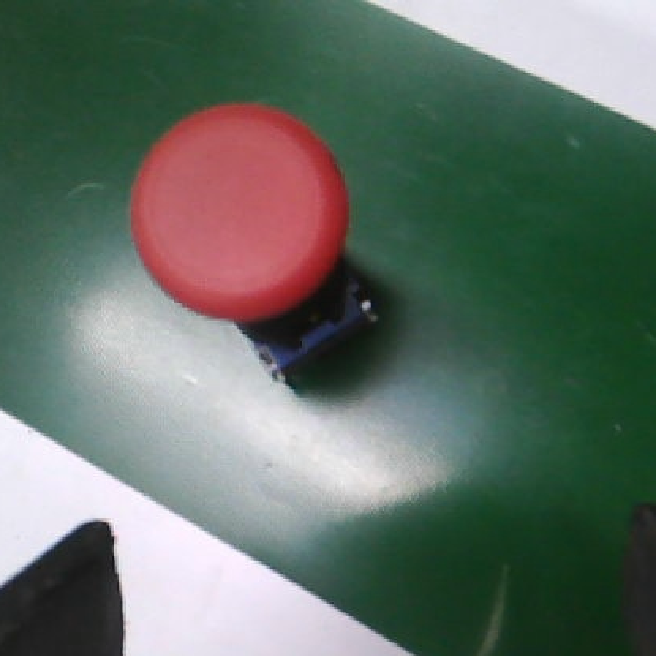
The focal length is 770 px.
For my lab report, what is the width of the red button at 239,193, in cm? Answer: 4 cm
